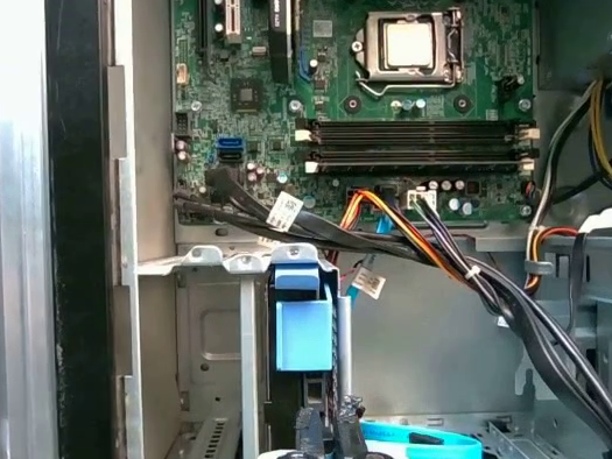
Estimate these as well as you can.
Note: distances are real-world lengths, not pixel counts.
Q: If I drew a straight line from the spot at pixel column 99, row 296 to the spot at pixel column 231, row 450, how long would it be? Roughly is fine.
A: 6 in.
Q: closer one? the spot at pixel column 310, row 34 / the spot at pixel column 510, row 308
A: The spot at pixel column 510, row 308.
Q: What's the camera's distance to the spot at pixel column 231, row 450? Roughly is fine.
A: 10 in.
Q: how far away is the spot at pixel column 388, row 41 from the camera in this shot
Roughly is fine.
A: 12 in.
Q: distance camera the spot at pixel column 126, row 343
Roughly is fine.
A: 6 in.
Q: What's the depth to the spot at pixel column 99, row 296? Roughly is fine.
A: 6 in.
